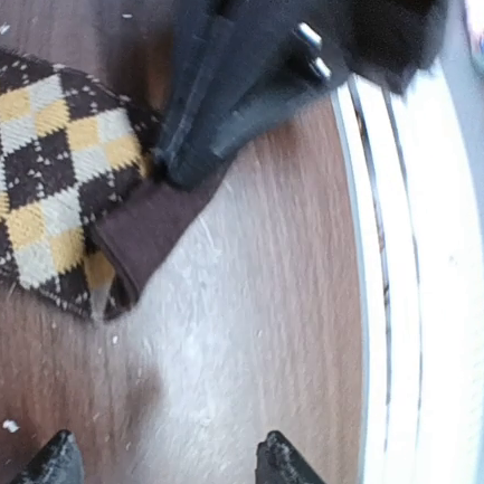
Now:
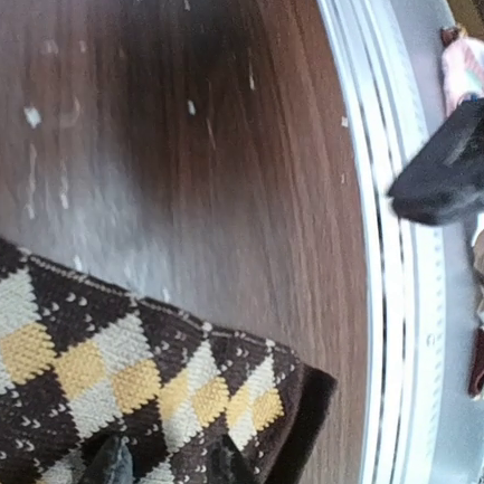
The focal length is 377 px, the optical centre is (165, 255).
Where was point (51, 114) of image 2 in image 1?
[16, 26]
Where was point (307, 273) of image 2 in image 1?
[254, 142]
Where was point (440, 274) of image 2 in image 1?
[468, 197]
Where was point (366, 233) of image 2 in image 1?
[340, 125]
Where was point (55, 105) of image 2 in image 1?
[19, 21]
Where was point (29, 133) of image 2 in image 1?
[0, 37]
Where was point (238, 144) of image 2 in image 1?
[171, 38]
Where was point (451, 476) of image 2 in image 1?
out of view
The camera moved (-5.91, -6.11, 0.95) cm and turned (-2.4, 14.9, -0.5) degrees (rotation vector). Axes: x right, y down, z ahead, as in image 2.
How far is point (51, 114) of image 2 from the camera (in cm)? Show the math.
Match in image 1: (16, 26)
Lens distortion: too large to triangulate
Depth by eye: about 9.2 cm
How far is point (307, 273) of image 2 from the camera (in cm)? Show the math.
Match in image 1: (254, 142)
Lens distortion: too large to triangulate
Depth by eye: about 14.4 cm
